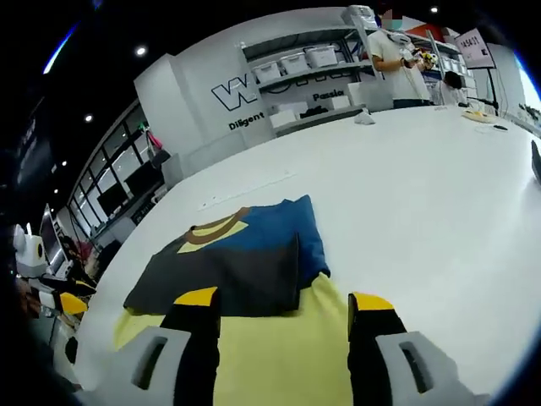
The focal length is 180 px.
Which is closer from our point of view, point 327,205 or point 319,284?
point 319,284

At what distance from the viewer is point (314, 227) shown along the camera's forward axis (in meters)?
0.21

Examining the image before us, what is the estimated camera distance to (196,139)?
2129 mm

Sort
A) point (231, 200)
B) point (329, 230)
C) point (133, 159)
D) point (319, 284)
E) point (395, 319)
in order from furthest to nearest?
1. point (133, 159)
2. point (231, 200)
3. point (329, 230)
4. point (319, 284)
5. point (395, 319)

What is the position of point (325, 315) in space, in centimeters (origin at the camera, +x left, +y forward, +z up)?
(-3.7, 12.7, -8.5)

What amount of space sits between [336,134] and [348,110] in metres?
1.58

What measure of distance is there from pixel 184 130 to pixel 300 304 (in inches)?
103.01

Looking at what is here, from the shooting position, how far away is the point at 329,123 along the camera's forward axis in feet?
2.82

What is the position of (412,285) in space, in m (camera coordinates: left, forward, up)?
(-0.114, 0.114, -0.064)

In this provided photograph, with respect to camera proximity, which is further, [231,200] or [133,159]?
[133,159]

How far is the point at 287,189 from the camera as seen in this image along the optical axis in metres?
0.35

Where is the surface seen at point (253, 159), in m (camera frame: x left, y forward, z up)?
(0.108, 0.677, 0.207)

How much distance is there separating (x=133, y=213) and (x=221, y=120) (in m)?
1.74

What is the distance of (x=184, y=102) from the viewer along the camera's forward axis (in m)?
1.84

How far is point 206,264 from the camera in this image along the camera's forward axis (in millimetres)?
231

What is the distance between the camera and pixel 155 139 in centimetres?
196.5

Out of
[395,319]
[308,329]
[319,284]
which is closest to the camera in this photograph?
[395,319]

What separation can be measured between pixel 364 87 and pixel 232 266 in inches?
92.25

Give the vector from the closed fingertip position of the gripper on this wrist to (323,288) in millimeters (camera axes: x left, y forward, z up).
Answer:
(-26, 17, -12)

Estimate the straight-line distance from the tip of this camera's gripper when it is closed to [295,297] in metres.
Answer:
0.03

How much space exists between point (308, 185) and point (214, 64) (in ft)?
8.92

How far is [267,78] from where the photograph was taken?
1570mm

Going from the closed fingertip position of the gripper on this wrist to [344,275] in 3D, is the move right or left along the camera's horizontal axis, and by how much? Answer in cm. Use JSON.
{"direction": "right", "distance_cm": 4.9}

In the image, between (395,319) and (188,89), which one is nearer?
(395,319)

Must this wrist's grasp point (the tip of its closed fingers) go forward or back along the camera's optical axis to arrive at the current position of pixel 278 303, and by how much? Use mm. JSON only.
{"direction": "forward", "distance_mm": 22}

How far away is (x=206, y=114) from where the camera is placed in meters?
2.14

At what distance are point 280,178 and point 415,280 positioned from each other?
0.34 metres
